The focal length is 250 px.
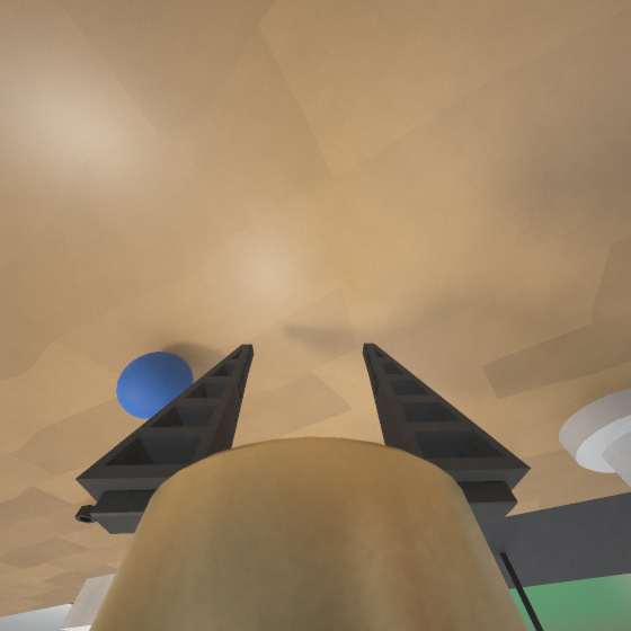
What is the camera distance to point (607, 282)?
141mm

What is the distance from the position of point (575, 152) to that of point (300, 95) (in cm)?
12.1

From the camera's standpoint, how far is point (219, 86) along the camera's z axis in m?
0.096

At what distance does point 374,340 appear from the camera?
0.531 ft

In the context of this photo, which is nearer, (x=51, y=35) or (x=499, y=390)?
(x=51, y=35)

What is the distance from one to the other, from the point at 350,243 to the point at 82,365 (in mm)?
197

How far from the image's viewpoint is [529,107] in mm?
100

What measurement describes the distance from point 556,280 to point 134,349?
0.852 feet

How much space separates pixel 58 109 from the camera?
99mm

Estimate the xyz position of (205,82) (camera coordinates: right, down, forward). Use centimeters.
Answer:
(-4.2, -8.9, 9.5)

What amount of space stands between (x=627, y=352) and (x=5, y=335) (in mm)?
408

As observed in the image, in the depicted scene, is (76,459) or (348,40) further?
(76,459)

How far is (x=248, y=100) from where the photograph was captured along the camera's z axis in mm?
98

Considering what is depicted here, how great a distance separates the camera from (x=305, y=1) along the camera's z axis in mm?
85

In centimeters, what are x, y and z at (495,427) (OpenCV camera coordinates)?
(15.4, 9.6, 21.2)

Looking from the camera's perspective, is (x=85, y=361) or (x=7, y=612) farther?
(x=7, y=612)

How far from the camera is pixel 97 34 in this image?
0.290 ft

